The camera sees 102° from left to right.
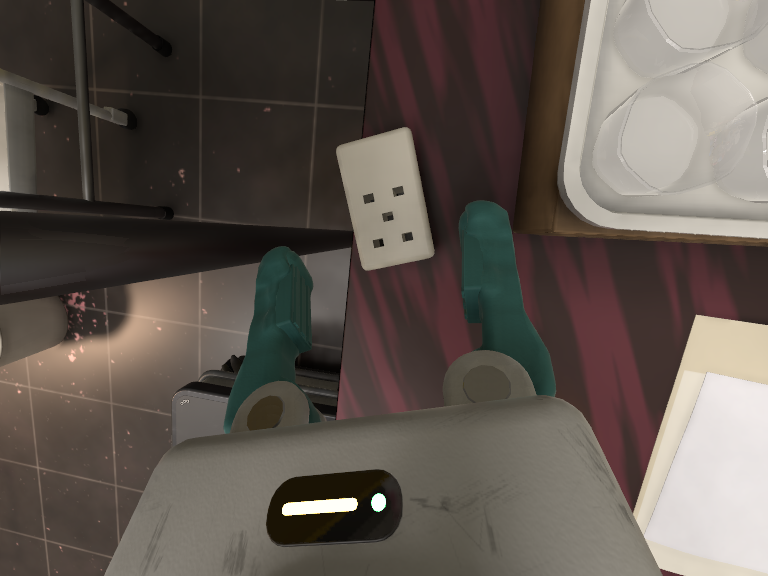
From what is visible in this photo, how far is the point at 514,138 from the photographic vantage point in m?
0.157

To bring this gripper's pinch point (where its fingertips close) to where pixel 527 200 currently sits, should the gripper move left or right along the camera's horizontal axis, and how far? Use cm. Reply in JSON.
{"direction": "right", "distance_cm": 6.7}

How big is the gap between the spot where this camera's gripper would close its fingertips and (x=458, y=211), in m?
0.066

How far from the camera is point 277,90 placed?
0.746m

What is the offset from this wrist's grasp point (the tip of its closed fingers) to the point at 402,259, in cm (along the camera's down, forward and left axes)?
(0.2, 2.5, -1.0)

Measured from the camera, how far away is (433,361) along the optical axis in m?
0.182

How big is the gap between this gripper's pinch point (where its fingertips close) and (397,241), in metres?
0.025

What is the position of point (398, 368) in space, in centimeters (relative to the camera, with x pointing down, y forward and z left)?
(4.8, 18.6, -0.9)

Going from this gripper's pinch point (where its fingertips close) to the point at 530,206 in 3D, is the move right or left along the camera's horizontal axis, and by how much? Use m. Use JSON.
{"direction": "right", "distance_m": 0.066}

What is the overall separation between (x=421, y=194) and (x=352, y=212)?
0.109ft

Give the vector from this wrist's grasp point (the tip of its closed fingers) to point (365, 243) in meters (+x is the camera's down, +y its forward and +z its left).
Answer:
(-0.006, 0.025, 0.007)

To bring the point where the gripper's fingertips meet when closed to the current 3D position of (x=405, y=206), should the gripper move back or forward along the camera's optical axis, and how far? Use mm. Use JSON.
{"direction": "forward", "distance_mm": 20}

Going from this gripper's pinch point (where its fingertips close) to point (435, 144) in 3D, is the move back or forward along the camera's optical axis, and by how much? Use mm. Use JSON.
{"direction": "forward", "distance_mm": 40}

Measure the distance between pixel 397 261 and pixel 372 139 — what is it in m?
0.056

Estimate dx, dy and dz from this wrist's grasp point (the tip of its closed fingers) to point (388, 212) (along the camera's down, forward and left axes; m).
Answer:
(-0.020, 0.024, -0.004)

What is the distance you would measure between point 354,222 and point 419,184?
3.5cm

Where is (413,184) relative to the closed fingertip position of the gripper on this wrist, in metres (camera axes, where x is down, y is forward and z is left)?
(-0.031, 0.018, -0.015)

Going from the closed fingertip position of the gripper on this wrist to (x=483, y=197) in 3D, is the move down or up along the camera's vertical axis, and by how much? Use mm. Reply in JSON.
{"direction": "up", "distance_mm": 32}

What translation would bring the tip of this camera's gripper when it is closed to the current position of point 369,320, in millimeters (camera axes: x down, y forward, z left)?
(35, 61, 7)

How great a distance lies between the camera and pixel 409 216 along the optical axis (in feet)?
0.468
